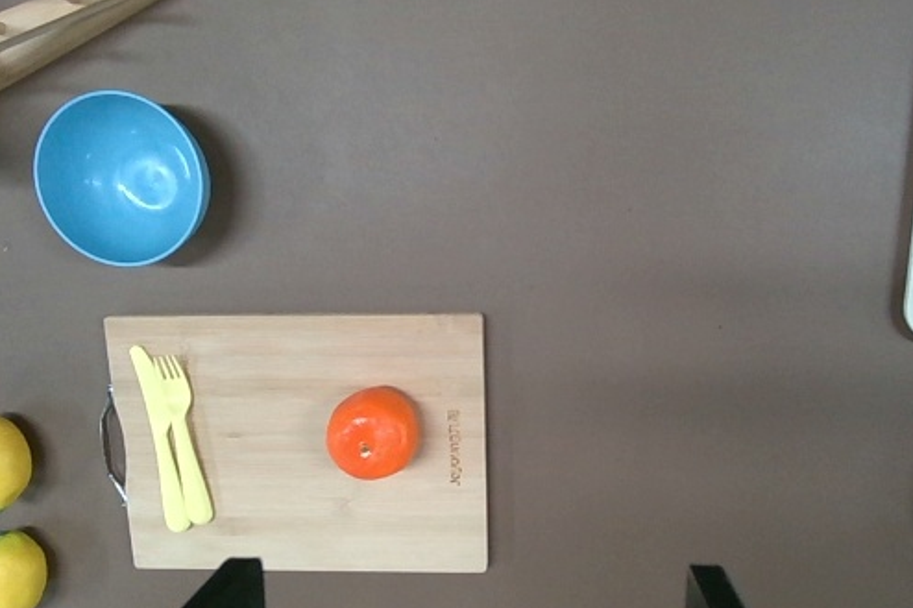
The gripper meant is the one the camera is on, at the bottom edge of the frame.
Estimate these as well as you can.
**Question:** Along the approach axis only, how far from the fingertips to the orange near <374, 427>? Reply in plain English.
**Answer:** To be level with the orange near <374, 427>, the gripper must still advance 40.6 centimetres.

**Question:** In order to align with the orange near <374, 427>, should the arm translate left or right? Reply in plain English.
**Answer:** Compared with the jaws, the orange near <374, 427> is off to the left.

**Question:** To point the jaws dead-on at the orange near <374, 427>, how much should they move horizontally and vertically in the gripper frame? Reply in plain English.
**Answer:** In the tool frame, pointing the fingers straight at the orange near <374, 427> calls for a shift of 10.8 centimetres left and 4.9 centimetres down.

